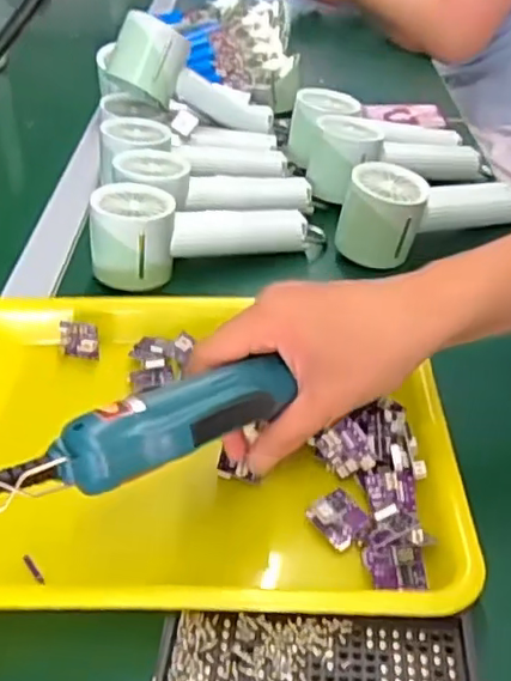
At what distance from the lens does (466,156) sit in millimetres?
701

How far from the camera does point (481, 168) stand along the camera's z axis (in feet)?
2.305

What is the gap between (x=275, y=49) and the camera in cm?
89.3

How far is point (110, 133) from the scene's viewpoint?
25.90 inches

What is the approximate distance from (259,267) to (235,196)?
0.070 metres

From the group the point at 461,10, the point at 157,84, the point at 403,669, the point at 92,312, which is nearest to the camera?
the point at 403,669

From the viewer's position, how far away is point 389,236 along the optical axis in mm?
566

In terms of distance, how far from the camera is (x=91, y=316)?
503mm

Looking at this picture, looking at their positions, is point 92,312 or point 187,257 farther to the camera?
point 187,257

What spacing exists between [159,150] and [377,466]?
377mm

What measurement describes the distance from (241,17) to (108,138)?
0.487 meters

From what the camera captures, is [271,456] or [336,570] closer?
[336,570]

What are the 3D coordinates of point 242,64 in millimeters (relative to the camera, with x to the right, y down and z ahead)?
(-16, -336, 910)

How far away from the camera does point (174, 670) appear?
292 millimetres

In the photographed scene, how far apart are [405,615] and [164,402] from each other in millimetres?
145

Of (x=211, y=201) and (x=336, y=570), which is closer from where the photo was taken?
(x=336, y=570)

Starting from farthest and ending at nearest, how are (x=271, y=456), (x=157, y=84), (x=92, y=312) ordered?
1. (x=157, y=84)
2. (x=92, y=312)
3. (x=271, y=456)

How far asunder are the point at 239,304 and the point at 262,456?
15.0cm

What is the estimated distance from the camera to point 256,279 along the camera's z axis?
1.967 feet

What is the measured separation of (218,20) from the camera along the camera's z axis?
106.7 centimetres

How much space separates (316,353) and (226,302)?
16.0 centimetres

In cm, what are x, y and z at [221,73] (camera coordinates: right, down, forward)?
(-4.0, -31.9, 89.5)

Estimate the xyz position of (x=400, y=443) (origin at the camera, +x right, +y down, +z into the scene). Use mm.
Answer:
(81, 58, 389)
